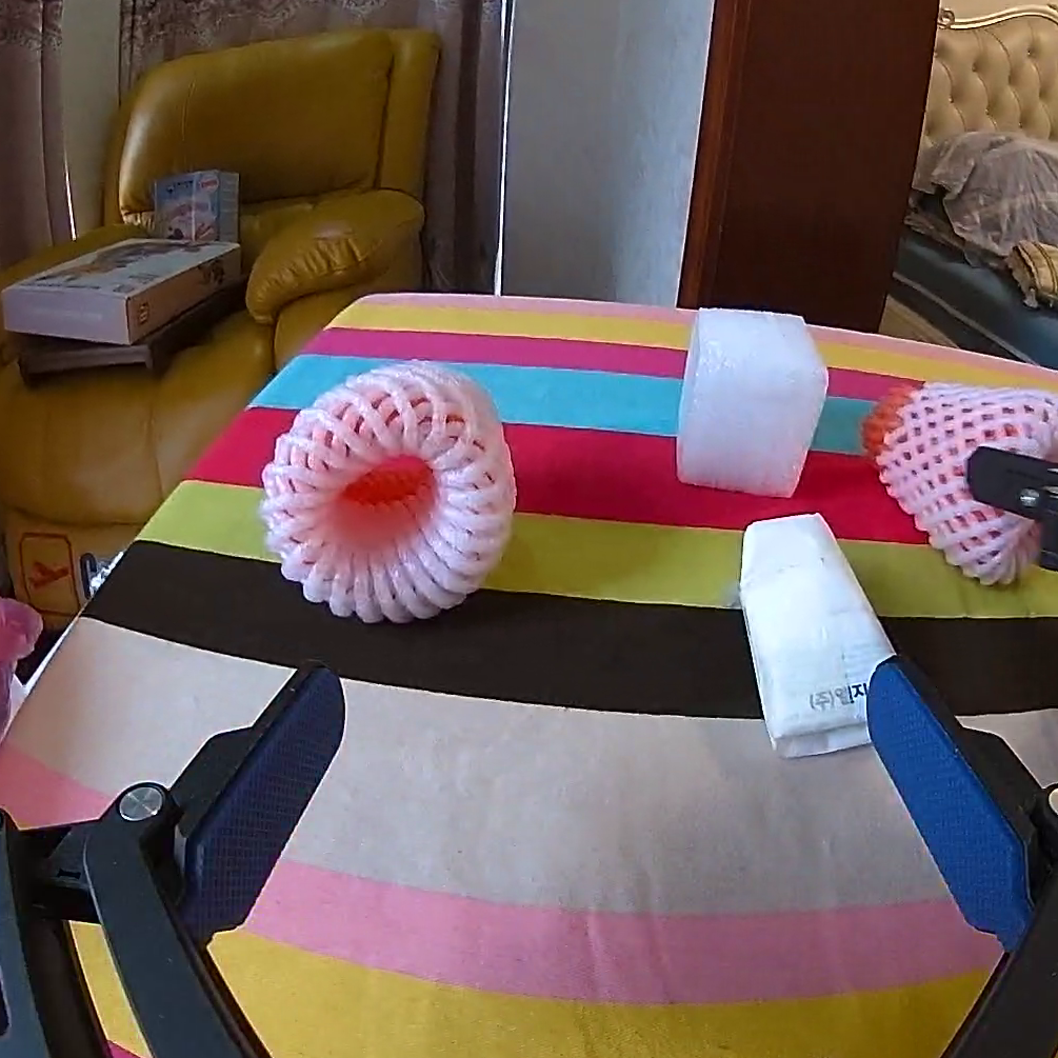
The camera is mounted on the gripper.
For my lab report, what is the width of the white foam block seen at (756, 380) (meters)? Return JSON.
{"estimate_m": 0.05}

Compare the white foam block seen at (756, 380) with the yellow armchair seen at (317, 123): which one is closer to the camera? Return JSON.
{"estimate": "white foam block"}

How long is the white foam block seen at (756, 380) (meters)? Return JSON.
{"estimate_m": 0.08}

